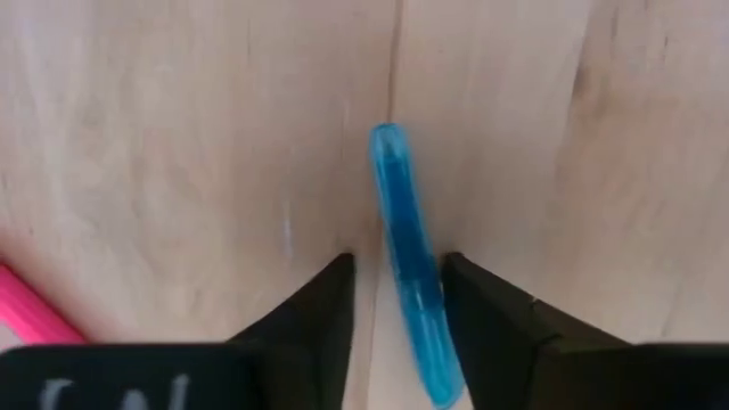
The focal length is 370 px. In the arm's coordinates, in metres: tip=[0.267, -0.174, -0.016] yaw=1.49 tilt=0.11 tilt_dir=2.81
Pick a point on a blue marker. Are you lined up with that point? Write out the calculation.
Blue marker: pixel (404, 246)
Spot straight below the gripper: (401, 272)
Error right in the picture: about -0.001 m
Error up in the picture: about 0.012 m
Picture right, in the arm's axes = (cos(yaw), sin(yaw)) = (cos(1.49), sin(1.49)) = (0.081, 0.997)
Picture up, in the arm's axes = (-sin(yaw), cos(yaw)) = (-0.997, 0.081)
Move = error right * picture right + error up * picture up = -0.001 * (0.081, 0.997) + 0.012 * (-0.997, 0.081) = (-0.012, 0.000) m
Target = tip + move = (0.267, -0.174) + (-0.012, 0.000) = (0.255, -0.174) m
Length of the move = sqrt((-0.012)^2 + 0.000^2) = 0.012 m
Lined up (within 0.02 m)? 0.012 < 0.02, so yes
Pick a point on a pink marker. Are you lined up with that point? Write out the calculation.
Pink marker: pixel (34, 313)
Spot straight below the gripper: (401, 272)
Error right in the picture: about -0.104 m
Error up in the picture: about -0.007 m
Picture right, in the arm's axes = (cos(yaw), sin(yaw)) = (cos(1.49), sin(1.49)) = (0.081, 0.997)
Picture up, in the arm's axes = (-sin(yaw), cos(yaw)) = (-0.997, 0.081)
Move = error right * picture right + error up * picture up = -0.104 * (0.081, 0.997) + (-0.007) * (-0.997, 0.081) = (-0.001, -0.104) m
Target = tip + move = (0.267, -0.174) + (-0.001, -0.104) = (0.266, -0.278) m
Length of the move = sqrt((-0.001)^2 + (-0.104)^2) = 0.104 m
Lined up (within 0.02 m)? 0.104 >= 0.02, so no
